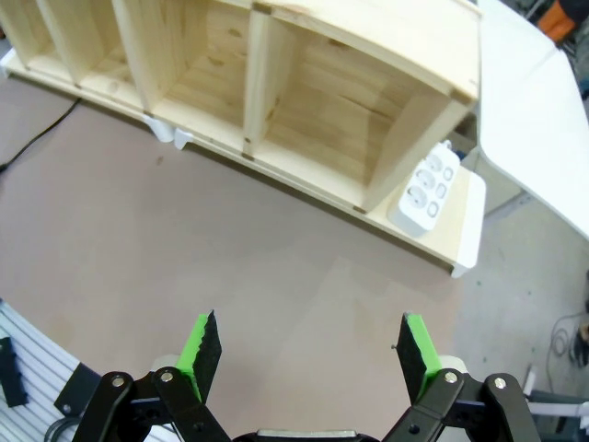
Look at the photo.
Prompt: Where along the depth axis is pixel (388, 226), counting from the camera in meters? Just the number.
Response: 0.519

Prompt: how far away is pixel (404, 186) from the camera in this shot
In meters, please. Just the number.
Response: 0.528

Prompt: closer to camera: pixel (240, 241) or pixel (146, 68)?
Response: pixel (146, 68)

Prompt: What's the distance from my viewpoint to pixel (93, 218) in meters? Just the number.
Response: 0.486

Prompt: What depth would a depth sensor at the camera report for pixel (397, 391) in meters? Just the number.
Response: 0.484

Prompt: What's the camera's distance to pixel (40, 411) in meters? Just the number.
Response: 0.467

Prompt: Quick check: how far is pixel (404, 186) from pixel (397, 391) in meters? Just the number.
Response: 0.340

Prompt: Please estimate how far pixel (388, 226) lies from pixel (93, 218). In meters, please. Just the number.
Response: 0.488

